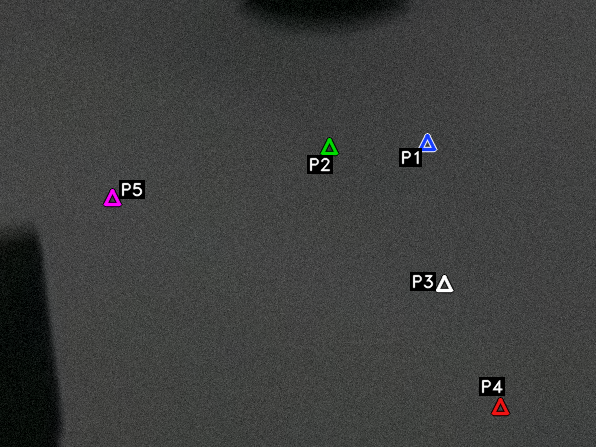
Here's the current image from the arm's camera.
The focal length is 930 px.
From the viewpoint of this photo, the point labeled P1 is 271 millimetres away.
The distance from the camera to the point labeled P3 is 238 millimetres.
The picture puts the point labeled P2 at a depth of 275 millimetres.
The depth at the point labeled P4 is 213 millimetres.
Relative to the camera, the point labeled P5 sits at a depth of 272 millimetres.
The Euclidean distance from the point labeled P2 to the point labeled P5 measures 64 millimetres.
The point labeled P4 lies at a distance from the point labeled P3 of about 38 millimetres.
